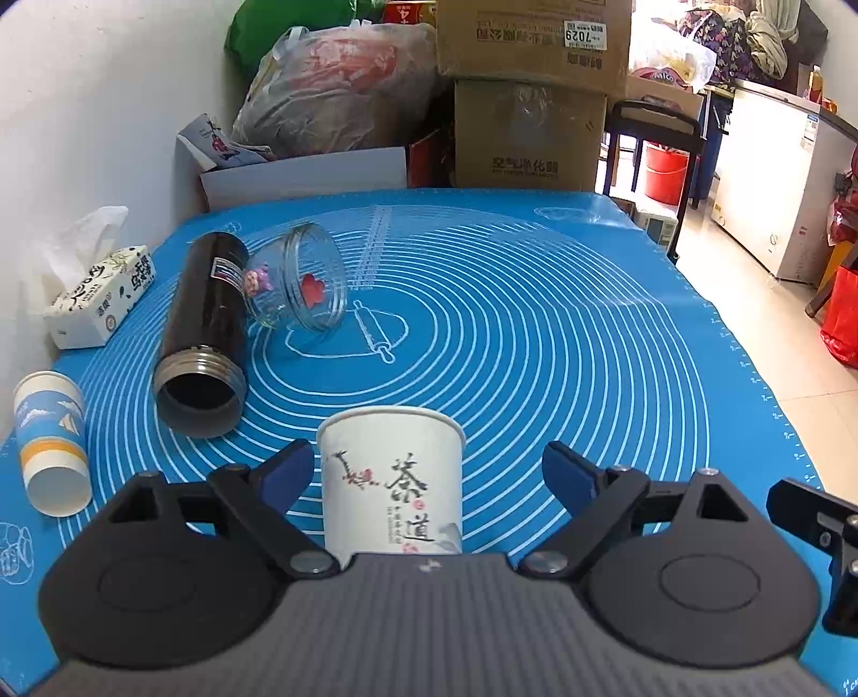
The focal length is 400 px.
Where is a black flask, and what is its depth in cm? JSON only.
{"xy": [207, 327], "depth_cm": 22.1}
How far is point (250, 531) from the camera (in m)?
0.066
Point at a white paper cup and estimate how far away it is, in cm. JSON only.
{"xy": [392, 482], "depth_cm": 13.6}
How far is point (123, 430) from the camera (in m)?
0.228
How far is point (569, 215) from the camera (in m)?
0.473
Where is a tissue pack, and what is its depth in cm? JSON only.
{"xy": [100, 295], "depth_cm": 29.3}
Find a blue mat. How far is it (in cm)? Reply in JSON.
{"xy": [537, 348], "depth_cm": 28.0}
